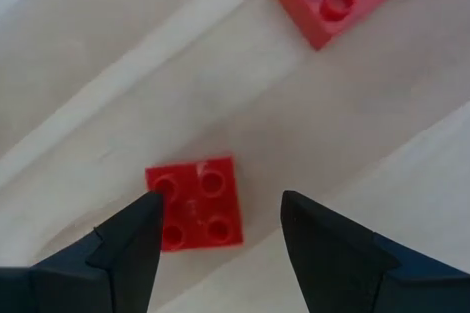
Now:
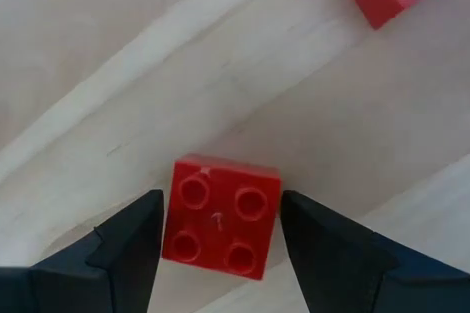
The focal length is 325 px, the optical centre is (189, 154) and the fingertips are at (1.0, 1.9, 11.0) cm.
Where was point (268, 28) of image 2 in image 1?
[231, 50]
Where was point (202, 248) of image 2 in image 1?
[186, 233]
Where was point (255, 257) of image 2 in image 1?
[229, 225]
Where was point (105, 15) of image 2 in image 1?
[93, 40]
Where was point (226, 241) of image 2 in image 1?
[202, 220]
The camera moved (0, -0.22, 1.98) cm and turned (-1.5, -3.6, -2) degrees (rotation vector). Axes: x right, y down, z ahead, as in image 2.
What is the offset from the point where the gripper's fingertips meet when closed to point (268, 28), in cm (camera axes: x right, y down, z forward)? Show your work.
In image 1: (231, 50)
Lens distortion: small, but the shift is too small to rely on once the turn is undone
Estimated depth ≈ 10.6 cm
Right of the camera = (x - centre x) · depth / focal length = (268 - 189) · 10.6 / 325 = 2.6 cm
Down from the camera = (y - centre y) · depth / focal length = (28 - 154) · 10.6 / 325 = -4.1 cm
Offset = (right, down, depth) - fingertips = (2.6, -4.1, 10.6) - (1.0, 1.9, 11.0) = (1.6, -6.0, -0.4) cm
Between the fingers? no
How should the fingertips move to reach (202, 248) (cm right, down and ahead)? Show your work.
In image 1: (186, 233)
Lens distortion: small
With the camera's turn undone = (186, 233) rotated by (1.5, 3.6, 2) degrees = (204, 224)
Parallax in y = 224 - 248 = -24 px
Pixels from centre = 224 - 154 = 70 px
Depth = (focal length · move down - pixels from centre · move ahead) / parallax = (325 · (-0.22) - 70 · 1.98) / (-24) = (-71.5 - 138.6) / (-24) = -210.1 / (-24) = 8.8 cm
Right of the camera = (x - centre x) · depth / focal length = (202 - 189) · 8.8 / 325 = 0.4 cm
Down from the camera = (y - centre y) · depth / focal length = (248 - 154) · 8.8 / 325 = 2.5 cm
Offset = (right, down, depth) - fingertips = (0.4, 2.5, 8.8) - (1.0, 1.9, 11.0) = (-0.6, 0.6, -2.2) cm
Between the fingers? yes
